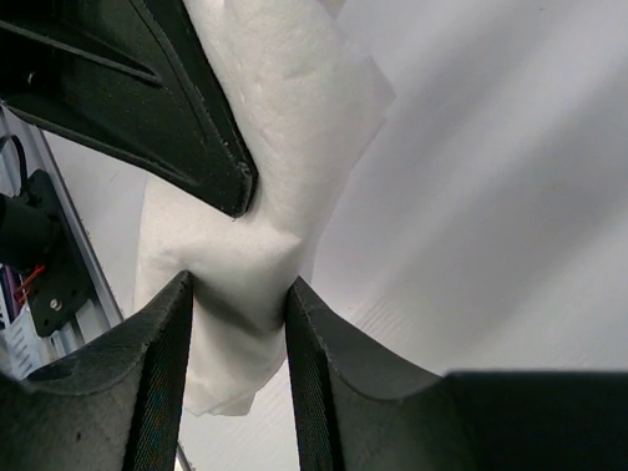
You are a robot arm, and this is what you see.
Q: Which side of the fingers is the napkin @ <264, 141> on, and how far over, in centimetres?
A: The lateral offset of the napkin @ <264, 141> from the gripper fingertips is 0.7 centimetres right.
